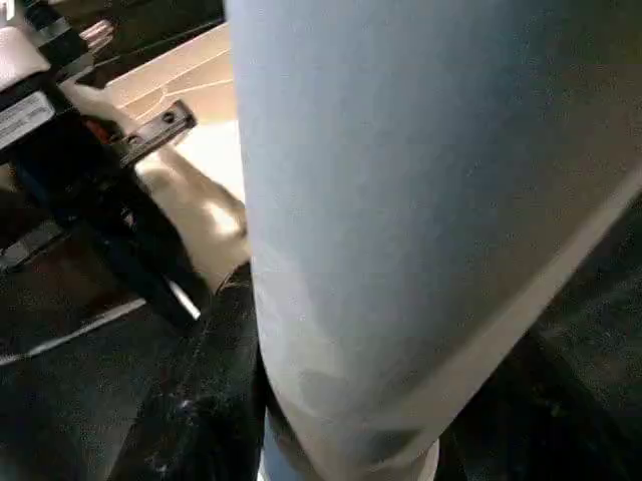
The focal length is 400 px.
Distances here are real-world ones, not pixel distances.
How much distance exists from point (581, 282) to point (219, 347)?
167 mm

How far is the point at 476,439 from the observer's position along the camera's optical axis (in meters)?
0.075

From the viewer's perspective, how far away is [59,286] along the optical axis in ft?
0.723

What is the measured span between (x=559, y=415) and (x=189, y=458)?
56mm

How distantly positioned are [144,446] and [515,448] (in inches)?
2.35

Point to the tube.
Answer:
(400,201)

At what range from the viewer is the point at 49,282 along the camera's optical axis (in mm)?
223

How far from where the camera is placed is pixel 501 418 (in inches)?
2.76

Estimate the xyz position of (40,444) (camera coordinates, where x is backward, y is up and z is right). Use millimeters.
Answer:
(-166, -85, -119)

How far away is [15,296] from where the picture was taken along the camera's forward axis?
0.723ft

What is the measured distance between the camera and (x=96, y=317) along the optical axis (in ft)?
0.670

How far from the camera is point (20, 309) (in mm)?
214

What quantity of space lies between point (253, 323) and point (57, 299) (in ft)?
0.628

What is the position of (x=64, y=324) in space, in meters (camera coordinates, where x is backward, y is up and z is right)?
(-0.204, -0.041, -0.134)

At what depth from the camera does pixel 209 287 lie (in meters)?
0.205
